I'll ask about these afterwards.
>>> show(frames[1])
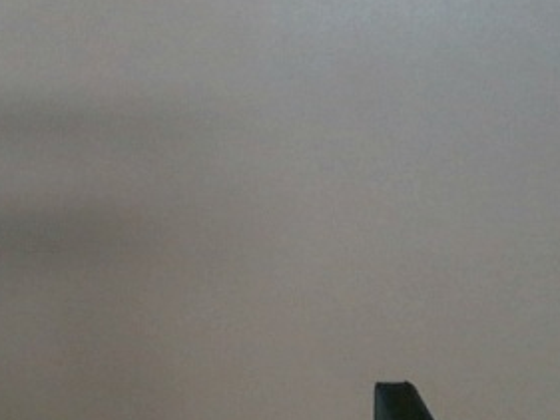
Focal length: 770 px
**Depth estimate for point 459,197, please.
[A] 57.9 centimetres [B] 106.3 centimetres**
A

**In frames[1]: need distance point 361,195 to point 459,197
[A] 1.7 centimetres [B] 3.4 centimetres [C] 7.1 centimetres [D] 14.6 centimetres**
C

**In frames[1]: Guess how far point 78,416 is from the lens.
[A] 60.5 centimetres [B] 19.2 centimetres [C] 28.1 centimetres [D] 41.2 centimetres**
A

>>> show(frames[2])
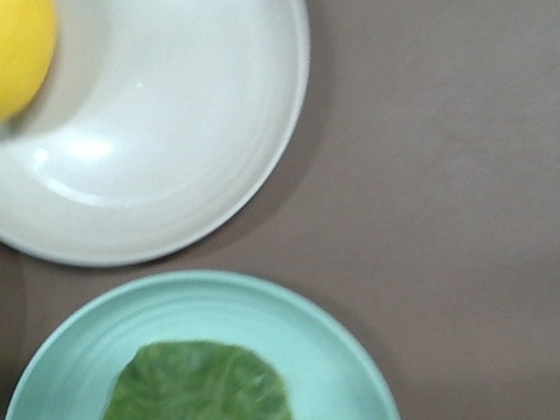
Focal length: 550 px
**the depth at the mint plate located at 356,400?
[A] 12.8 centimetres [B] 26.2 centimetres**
B

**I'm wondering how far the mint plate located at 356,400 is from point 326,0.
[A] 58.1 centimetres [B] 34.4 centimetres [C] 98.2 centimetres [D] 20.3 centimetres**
D

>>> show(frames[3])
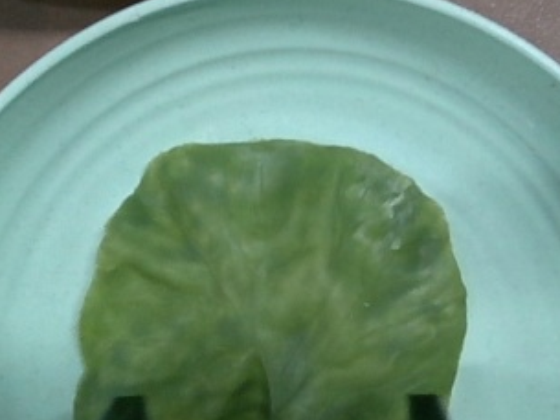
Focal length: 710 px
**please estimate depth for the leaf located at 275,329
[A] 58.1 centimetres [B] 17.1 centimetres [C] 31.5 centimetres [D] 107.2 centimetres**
B

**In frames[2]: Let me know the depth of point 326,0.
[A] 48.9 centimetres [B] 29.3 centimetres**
B

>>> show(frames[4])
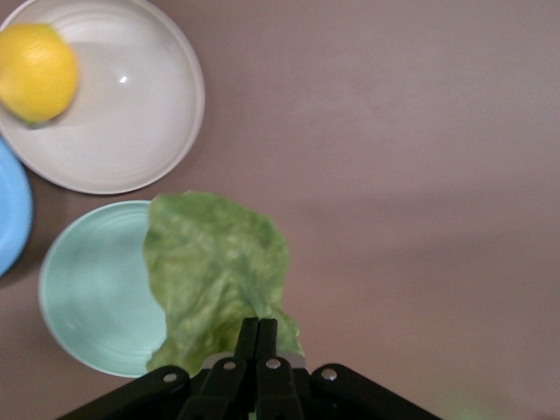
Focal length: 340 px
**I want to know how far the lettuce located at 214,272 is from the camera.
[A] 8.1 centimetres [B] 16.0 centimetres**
B

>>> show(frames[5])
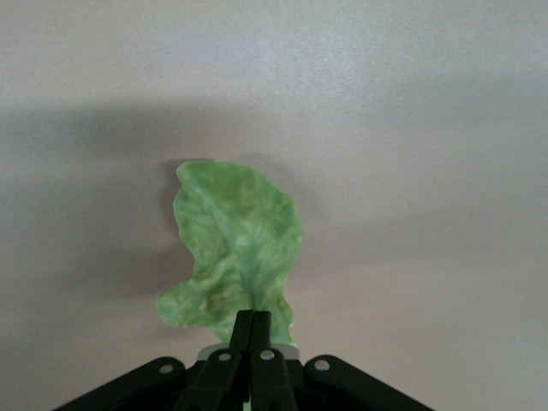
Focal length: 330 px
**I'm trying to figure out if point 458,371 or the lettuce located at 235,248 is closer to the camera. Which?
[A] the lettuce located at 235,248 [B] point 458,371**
A

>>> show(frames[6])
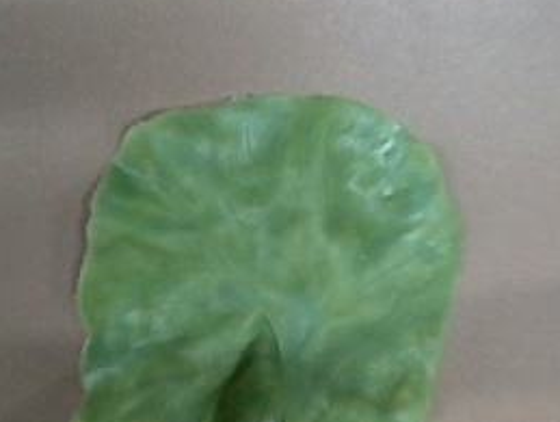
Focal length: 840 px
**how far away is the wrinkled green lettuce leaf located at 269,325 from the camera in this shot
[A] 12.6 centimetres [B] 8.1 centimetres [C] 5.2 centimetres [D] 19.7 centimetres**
D

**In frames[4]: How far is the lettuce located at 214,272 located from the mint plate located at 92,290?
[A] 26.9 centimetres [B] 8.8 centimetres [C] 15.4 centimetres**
A

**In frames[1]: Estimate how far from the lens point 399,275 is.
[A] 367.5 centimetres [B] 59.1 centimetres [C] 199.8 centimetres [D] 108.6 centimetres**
B

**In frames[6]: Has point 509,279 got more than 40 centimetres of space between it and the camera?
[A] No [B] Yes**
A

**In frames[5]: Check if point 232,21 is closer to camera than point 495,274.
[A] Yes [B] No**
A

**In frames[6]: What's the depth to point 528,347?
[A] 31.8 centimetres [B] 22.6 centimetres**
B

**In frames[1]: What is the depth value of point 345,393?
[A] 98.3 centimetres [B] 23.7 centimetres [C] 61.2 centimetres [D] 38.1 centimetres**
C

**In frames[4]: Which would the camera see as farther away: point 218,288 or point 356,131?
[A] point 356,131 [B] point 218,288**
A

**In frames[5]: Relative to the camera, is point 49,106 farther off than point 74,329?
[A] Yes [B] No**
B

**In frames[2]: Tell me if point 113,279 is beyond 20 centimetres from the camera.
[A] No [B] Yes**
B

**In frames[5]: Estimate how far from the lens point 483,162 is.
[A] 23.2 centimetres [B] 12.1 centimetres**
A

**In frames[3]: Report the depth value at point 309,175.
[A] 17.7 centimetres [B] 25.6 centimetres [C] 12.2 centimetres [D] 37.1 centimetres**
A

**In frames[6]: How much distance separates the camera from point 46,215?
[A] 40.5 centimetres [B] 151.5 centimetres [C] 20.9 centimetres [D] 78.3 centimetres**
C

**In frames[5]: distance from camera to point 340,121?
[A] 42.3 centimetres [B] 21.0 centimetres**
B

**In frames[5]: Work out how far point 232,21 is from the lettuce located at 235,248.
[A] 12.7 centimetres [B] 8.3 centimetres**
A

